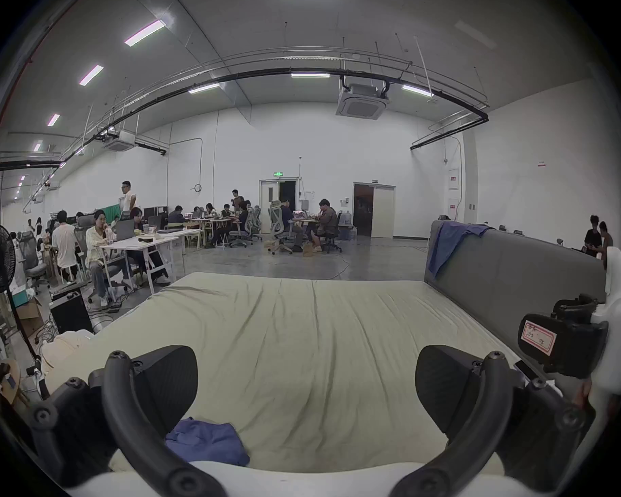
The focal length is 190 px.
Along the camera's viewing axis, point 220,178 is 6788 mm out.
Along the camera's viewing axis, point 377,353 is 666 mm out.
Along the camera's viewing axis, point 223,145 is 6509 mm out.
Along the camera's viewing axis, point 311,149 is 6612 mm out.
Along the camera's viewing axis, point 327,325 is 866 mm out.
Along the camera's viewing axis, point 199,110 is 5774 mm out.
